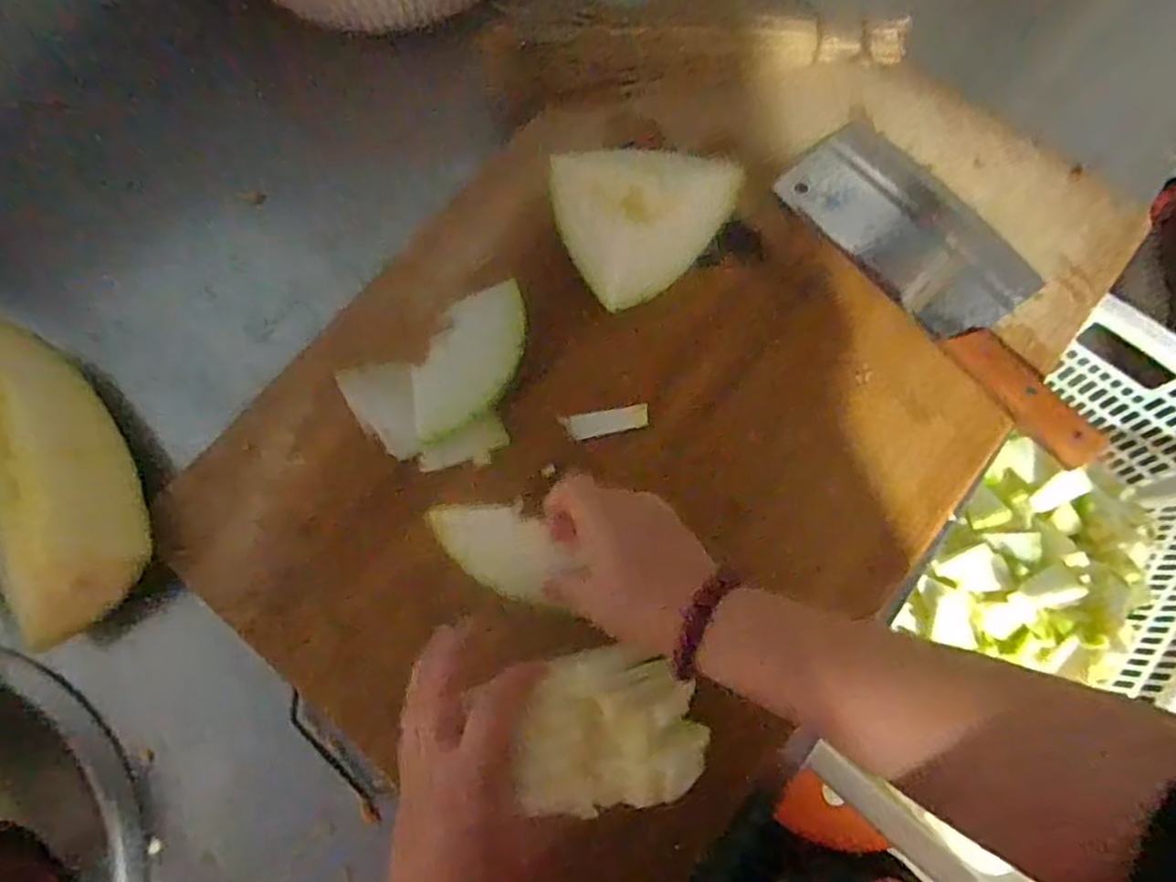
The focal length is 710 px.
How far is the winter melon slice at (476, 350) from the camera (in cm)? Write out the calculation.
Endpoints: (517, 282), (418, 439)
True span ≈ 13.2 cm
Span in pixels = √((517 - 418)² + (439 - 282)²) = 186 px
Depth = focal length × true span / span in pixels = 710 × 13.2 / 186 = 50.4 cm
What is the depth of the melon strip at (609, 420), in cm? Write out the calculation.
Endpoints: (564, 430), (648, 416)
True span ≈ 6.1 cm
Span in pixels = √((648 - 564)² + (430 - 416)²) = 85 px
Depth = focal length × true span / span in pixels = 710 × 6.1 / 85 = 51.0 cm
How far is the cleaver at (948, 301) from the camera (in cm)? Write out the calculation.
Endpoints: (801, 156), (1106, 450)
True span ≈ 31.1 cm
Span in pixels = √((1106 - 801)² + (450 - 156)²) = 424 px
Depth = focal length × true span / span in pixels = 710 × 31.1 / 424 = 52.1 cm
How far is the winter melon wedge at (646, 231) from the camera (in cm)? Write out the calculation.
Endpoints: (548, 187), (742, 187)
True span ≈ 13.7 cm
Span in pixels = 742 - 548 = 194 px
Depth = focal length × true span / span in pixels = 710 × 13.7 / 194 = 50.1 cm
